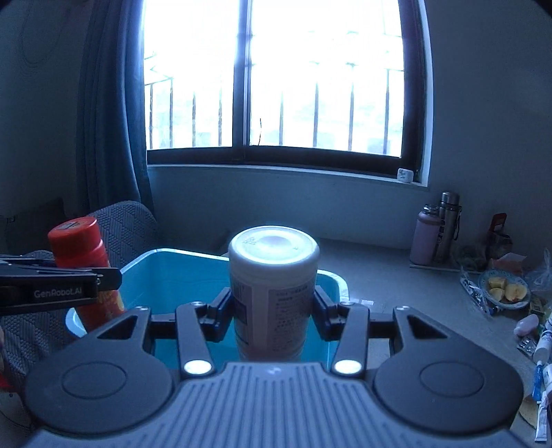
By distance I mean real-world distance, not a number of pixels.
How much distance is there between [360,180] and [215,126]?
67.9cm

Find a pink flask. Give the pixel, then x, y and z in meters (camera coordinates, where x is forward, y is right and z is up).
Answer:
[423, 241], at (0.713, 0.458, -0.029)

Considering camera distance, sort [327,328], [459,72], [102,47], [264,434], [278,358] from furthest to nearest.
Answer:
[102,47]
[459,72]
[278,358]
[327,328]
[264,434]

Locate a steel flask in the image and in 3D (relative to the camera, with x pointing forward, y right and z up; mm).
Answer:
[449,224], at (700, 559, 26)

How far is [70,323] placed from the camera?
201 millimetres

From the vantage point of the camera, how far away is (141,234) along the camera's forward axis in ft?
2.921

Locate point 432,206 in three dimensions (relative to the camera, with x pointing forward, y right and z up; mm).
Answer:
(703, 491, 83)

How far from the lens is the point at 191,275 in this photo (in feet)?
1.268

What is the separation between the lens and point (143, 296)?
362mm

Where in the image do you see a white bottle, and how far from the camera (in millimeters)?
[273,276], 99 millimeters

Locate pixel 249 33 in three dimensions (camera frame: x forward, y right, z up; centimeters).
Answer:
(85.2, -11.4, 84.7)

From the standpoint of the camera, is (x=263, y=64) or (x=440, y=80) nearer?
(x=440, y=80)

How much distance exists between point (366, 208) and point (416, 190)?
189 millimetres

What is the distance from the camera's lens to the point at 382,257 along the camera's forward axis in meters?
0.788

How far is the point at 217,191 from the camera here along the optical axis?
0.985 metres

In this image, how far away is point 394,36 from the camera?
732 millimetres

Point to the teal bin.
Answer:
(166,272)

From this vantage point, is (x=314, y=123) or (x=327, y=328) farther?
(x=314, y=123)

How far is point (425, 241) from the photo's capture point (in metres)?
0.707

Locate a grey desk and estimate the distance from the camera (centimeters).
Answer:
[386,276], 67.6 centimeters

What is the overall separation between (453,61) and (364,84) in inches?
15.17

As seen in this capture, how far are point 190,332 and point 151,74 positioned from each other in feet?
4.732
